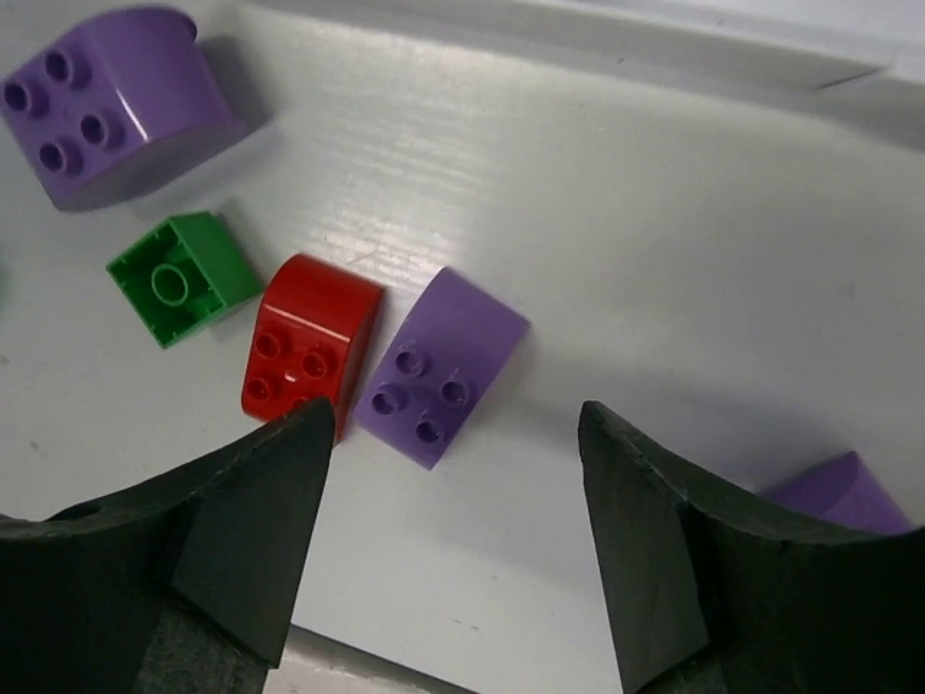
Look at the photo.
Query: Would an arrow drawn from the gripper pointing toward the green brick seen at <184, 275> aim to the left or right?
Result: left
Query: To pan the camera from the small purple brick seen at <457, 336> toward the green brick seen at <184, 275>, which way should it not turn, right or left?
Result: right
